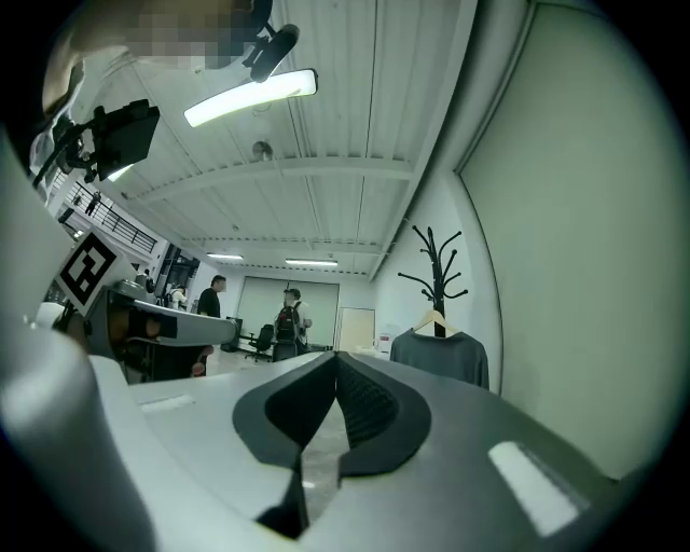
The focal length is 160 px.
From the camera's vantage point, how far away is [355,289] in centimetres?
478.0

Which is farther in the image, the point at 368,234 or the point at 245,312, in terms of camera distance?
the point at 245,312

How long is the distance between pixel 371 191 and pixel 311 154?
0.937 meters

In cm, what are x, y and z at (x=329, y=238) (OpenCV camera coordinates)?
(-31.2, -72.2, 343.0)

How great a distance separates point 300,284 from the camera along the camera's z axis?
492.7cm

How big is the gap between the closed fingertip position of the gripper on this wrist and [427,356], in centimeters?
71.6

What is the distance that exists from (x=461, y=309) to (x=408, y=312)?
1.158 m

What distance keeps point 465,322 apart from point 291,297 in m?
2.134

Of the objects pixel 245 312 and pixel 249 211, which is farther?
pixel 245 312

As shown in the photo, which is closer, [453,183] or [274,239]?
[453,183]

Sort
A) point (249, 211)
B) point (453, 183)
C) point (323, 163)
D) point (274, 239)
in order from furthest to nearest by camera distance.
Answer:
point (274, 239), point (249, 211), point (323, 163), point (453, 183)

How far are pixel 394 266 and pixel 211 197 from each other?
3552 millimetres

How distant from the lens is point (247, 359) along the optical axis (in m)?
3.876

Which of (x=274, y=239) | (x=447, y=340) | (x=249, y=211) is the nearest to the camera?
(x=447, y=340)

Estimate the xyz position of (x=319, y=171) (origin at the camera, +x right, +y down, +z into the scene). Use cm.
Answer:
(-27.0, -112.1, 163.6)

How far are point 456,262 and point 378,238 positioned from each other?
88.41 inches

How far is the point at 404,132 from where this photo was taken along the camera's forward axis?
4.187 ft

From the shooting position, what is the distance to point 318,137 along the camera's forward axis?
1.421 metres

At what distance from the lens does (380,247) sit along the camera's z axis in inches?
137.58

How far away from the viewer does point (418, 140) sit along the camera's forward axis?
1310 millimetres

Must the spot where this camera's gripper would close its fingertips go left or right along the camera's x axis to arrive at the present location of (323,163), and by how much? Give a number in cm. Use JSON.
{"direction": "left", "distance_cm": 21.4}

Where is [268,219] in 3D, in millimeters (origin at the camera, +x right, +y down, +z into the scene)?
(-1424, -1009, 2854)

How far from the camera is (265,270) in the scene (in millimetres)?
4950

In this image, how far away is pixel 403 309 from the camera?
91.02 inches

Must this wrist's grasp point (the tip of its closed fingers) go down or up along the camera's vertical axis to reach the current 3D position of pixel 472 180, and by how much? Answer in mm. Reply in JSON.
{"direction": "up", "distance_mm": 847}

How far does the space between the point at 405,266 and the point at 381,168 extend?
4.588 feet

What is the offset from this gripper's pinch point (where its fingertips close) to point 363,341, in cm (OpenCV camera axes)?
(53.3, 176.5, 397.5)
